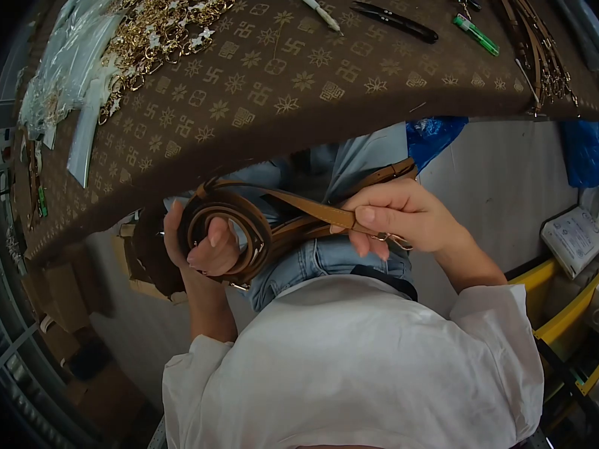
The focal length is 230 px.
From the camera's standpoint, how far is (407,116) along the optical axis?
0.24 meters

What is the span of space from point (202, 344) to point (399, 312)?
0.785 ft

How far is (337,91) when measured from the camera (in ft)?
0.66

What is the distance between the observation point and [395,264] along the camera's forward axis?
36.4cm

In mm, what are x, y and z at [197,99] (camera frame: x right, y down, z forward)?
(-117, -140, 213)

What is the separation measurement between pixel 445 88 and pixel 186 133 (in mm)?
296

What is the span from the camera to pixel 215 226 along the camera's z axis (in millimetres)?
180

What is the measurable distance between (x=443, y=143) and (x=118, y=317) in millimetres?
2084

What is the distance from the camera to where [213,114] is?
0.22 m

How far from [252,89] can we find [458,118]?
2.679 feet

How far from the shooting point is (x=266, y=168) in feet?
2.19

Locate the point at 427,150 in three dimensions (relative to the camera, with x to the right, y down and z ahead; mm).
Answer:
(490, -290, 758)

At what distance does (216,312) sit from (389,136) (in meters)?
0.40

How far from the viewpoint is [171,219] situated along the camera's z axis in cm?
17.9

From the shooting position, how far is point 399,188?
17.6cm

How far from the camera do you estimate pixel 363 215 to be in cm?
17.8

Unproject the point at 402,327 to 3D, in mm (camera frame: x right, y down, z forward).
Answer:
(92, 94, 177)

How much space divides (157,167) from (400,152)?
399 mm
